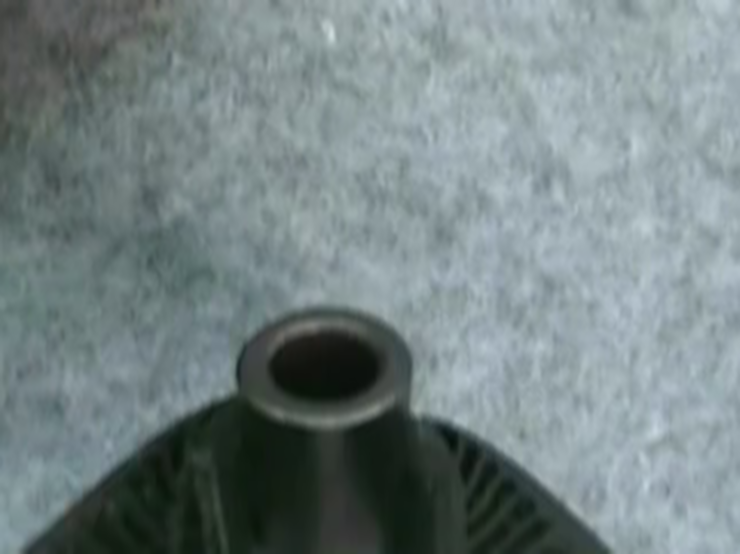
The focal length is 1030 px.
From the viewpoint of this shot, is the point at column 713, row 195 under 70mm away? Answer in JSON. {"estimate": false}
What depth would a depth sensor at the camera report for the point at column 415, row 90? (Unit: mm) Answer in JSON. {"estimate_mm": 154}
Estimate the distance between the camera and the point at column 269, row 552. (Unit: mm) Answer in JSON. {"estimate_mm": 119}
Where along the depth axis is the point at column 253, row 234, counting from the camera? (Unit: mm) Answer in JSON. {"estimate_mm": 156}
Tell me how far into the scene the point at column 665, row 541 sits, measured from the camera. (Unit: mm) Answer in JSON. {"estimate_mm": 149}
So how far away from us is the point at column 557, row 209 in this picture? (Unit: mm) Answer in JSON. {"estimate_mm": 152}
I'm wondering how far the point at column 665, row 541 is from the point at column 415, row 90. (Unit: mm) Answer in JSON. {"estimate_mm": 76}
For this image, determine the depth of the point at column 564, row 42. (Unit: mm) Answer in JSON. {"estimate_mm": 152}
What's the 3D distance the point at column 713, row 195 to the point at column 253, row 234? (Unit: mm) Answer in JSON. {"estimate_mm": 69}
